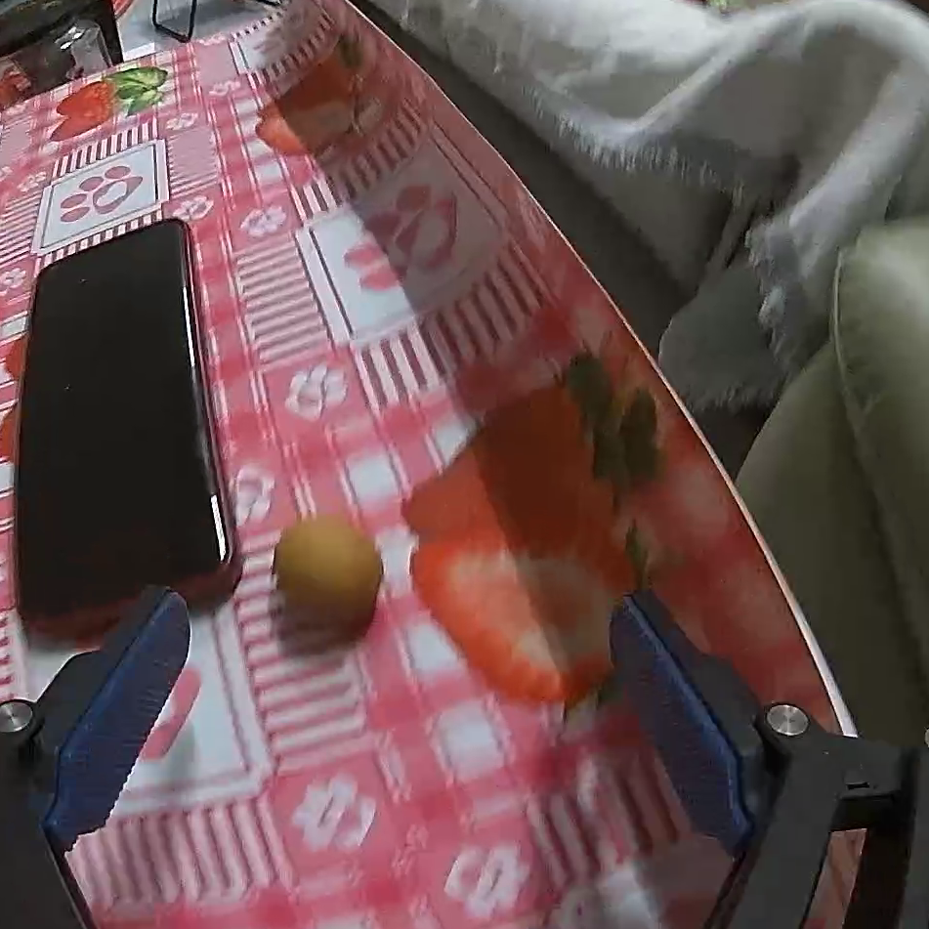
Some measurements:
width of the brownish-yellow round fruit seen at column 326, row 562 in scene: 2.6 cm
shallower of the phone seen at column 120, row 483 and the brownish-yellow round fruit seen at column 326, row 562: the brownish-yellow round fruit
